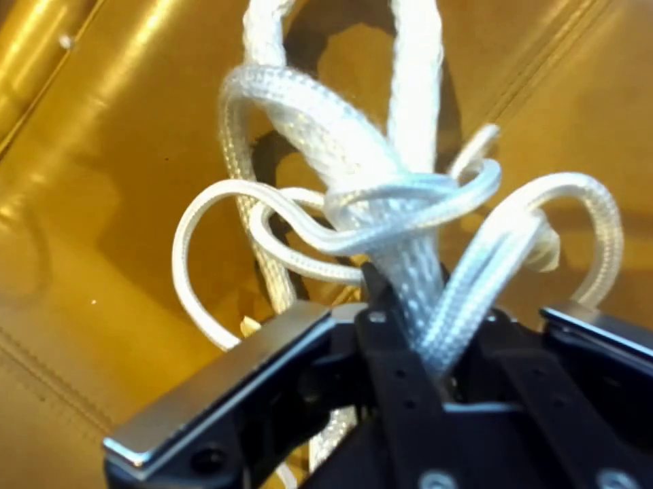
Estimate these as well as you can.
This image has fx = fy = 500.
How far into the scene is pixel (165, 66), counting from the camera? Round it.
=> 29 cm
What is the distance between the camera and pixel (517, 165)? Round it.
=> 28 cm
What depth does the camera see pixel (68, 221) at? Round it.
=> 30 cm
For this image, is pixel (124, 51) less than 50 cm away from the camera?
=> Yes
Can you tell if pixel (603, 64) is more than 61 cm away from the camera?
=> No
